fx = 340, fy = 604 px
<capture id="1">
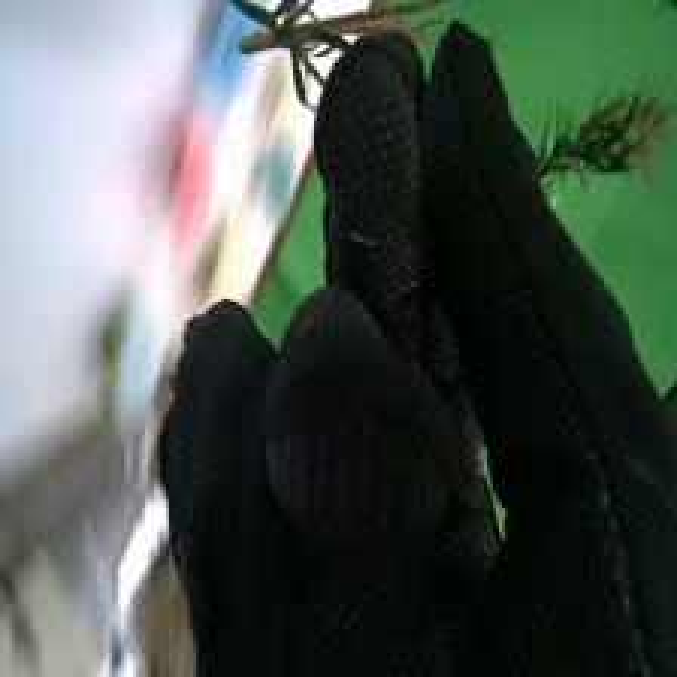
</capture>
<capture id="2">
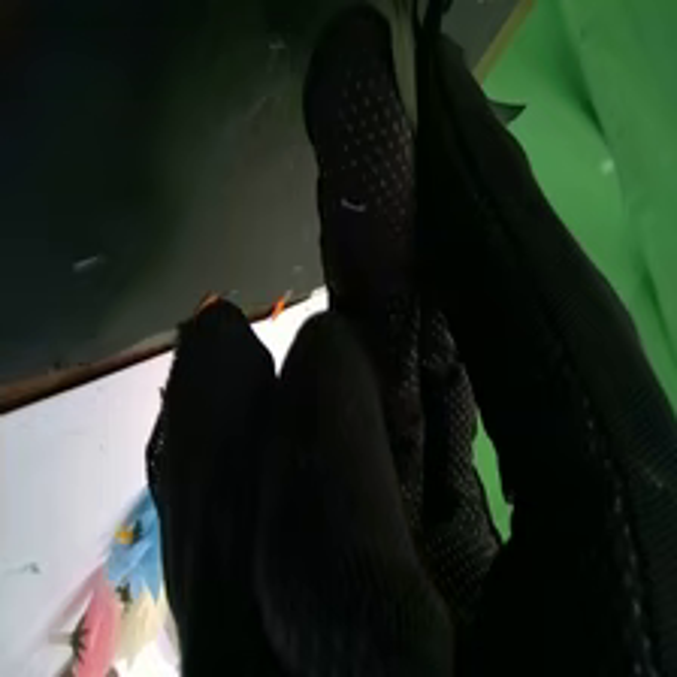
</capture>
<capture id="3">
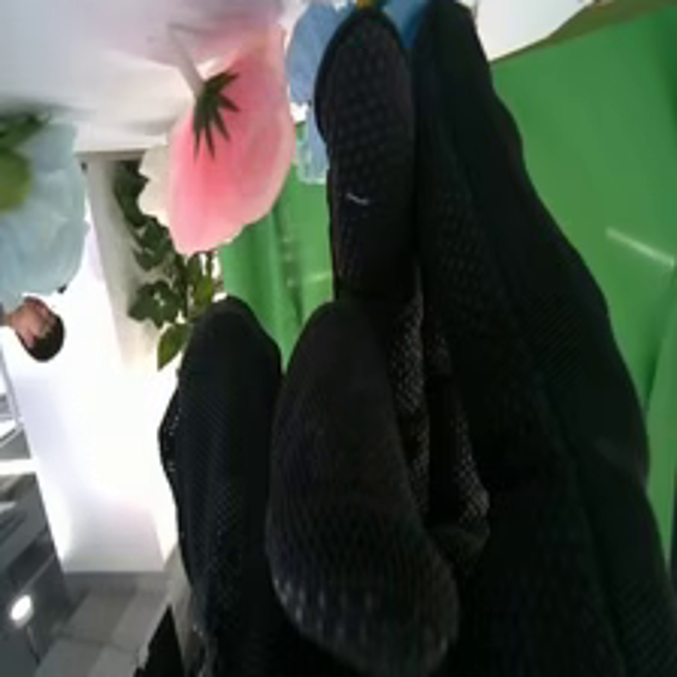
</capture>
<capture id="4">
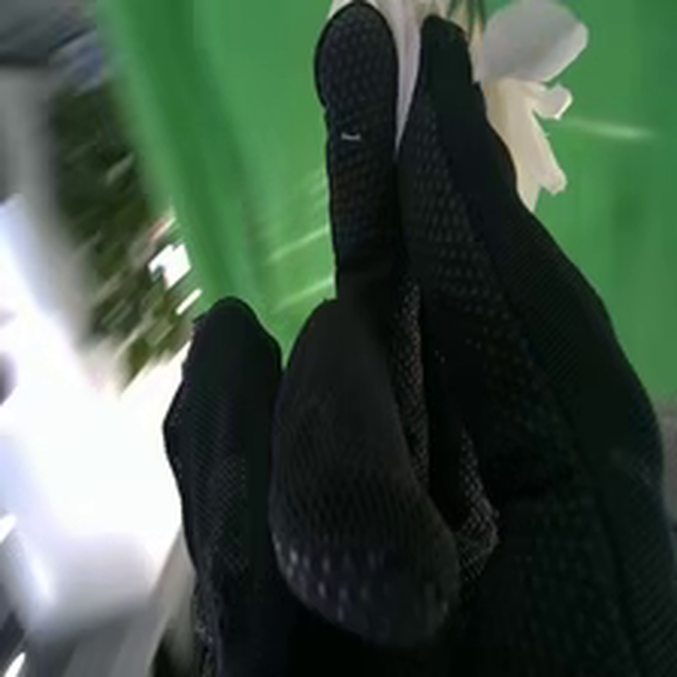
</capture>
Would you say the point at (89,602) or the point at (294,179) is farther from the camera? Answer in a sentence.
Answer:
The more distant is the point at (89,602).
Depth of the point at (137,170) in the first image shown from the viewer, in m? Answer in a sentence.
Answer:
I'd estimate 0.189 meters.
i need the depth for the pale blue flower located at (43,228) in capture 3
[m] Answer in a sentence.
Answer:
It's about 0.118 meters away.
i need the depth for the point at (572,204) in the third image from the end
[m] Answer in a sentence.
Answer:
The point at (572,204) in the third image from the end sits about 1.148 meters away.
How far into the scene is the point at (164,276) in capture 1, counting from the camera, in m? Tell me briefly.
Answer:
Roughly 0.256 meters from the viewpoint.
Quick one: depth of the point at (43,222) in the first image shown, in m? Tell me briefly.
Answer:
Close to 0.156 meters.
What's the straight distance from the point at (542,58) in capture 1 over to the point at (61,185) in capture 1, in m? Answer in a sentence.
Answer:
It's about 1.240 meters.
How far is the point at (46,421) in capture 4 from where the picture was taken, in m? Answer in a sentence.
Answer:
I'd estimate 2.375 meters.
